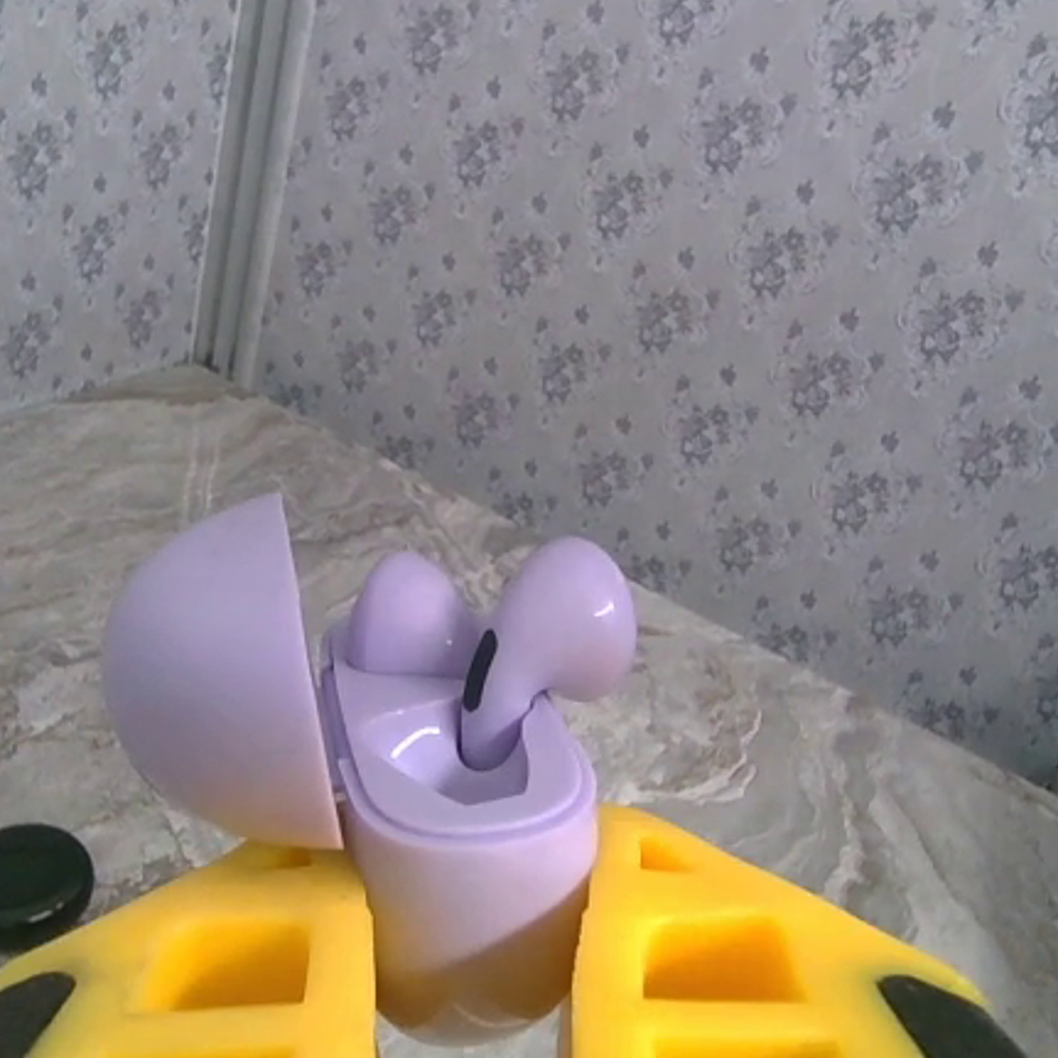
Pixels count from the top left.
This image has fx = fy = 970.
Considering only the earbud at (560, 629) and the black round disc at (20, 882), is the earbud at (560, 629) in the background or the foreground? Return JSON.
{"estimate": "the foreground"}
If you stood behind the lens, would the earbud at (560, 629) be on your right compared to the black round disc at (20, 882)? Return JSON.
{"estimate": "yes"}
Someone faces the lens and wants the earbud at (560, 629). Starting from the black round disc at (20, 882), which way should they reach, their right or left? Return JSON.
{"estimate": "left"}
